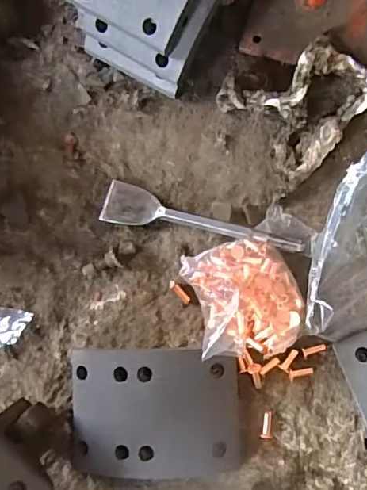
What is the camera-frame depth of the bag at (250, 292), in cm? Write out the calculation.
Edges: (236, 240), (266, 357)
Real size across the view ≈ 12.7 cm
Apparent size = sqrt((266 - 236)^2 + (357 - 240)^2) = 121 px
Focal length ≈ 490 px
Distance from the camera = focal length * real size / apparent size = 490 * 12.7 / 121 = 51.4 cm
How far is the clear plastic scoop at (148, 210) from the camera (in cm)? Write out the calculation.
Edges: (107, 193), (305, 252)
Real size across the view ≈ 23.2 cm
Apparent size = sqrt((305 - 107)^2 + (252 - 193)^2) = 207 px
Distance from the camera = focal length * real size / apparent size = 490 * 23.2 / 207 = 54.9 cm
